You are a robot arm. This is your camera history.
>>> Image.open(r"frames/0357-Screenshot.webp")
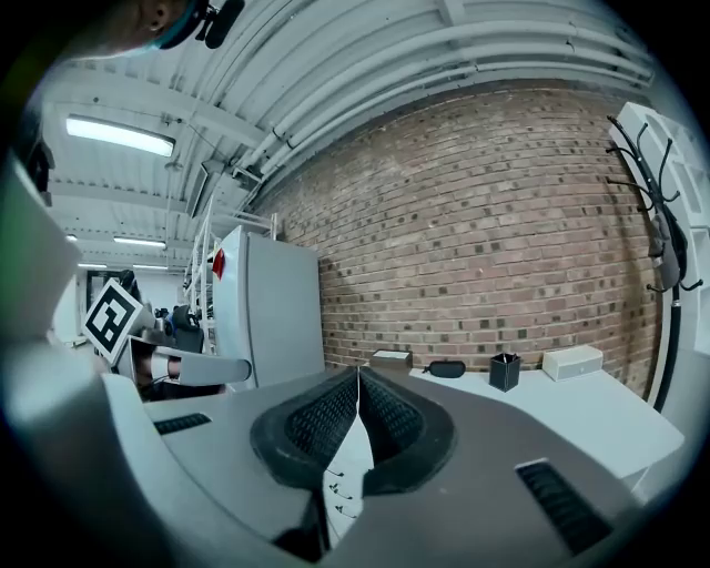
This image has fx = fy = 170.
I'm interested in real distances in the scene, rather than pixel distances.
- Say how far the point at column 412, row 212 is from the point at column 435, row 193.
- approx. 6.5 inches
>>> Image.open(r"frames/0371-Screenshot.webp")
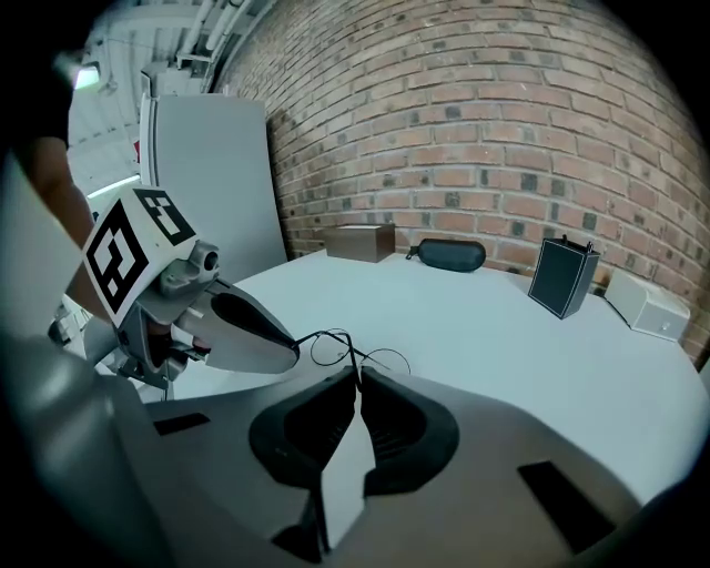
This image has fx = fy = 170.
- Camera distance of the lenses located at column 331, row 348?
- approx. 8.4 inches
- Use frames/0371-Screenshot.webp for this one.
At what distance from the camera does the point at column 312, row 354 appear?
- approx. 8.2 inches
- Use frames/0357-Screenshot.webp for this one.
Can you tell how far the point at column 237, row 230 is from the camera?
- approx. 26.9 inches
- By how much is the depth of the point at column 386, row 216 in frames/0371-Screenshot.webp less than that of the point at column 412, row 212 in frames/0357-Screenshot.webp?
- 13.6 inches
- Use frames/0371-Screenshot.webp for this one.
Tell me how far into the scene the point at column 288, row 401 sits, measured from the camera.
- approx. 2.5 inches
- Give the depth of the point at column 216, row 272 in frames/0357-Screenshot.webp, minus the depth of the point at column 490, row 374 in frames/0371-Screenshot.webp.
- 23.9 inches
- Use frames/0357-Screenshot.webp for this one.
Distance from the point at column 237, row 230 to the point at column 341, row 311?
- approx. 29.8 inches
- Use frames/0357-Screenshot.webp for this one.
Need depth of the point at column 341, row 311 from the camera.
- approx. 42.9 inches
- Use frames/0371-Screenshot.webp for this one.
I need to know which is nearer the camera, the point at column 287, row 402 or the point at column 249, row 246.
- the point at column 287, row 402
